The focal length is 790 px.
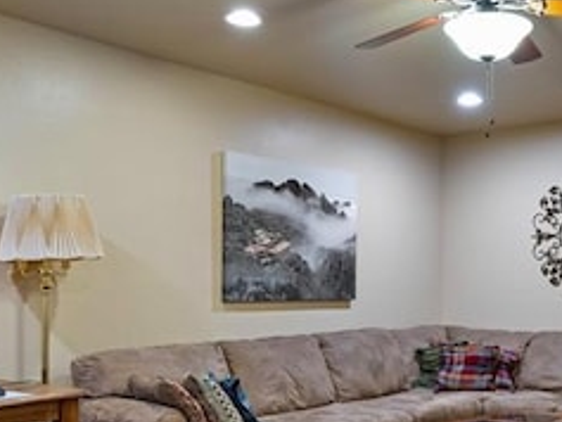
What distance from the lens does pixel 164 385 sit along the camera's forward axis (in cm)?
359

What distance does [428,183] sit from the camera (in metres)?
6.56

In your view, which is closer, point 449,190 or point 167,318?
point 167,318

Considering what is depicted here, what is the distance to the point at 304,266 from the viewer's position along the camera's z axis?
5.40 meters

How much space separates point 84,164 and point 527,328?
3.52m

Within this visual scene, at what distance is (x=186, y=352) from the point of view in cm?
445

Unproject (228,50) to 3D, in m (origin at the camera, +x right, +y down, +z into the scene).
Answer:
(-0.26, -0.85, 4.54)

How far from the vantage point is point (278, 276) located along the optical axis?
5245mm

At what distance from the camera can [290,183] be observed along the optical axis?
17.5ft

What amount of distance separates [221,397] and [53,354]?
0.97 metres

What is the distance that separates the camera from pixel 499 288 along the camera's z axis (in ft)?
20.4

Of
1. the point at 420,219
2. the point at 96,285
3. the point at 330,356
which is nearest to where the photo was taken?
the point at 96,285

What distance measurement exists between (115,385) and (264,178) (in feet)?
5.72

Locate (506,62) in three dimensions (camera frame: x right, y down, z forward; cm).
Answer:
(128, -83, 446)

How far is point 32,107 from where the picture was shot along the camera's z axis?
165 inches

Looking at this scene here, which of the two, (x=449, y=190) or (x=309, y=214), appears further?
(x=449, y=190)

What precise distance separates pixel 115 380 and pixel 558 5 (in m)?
2.67

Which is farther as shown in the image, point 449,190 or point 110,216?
point 449,190

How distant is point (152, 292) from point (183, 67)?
132 cm

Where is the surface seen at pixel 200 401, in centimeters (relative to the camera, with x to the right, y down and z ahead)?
(-35, 86, 356)

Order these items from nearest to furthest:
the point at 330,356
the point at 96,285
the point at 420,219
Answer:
1. the point at 96,285
2. the point at 330,356
3. the point at 420,219

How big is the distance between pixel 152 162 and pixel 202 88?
600 millimetres

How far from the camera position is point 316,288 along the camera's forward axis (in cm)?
547
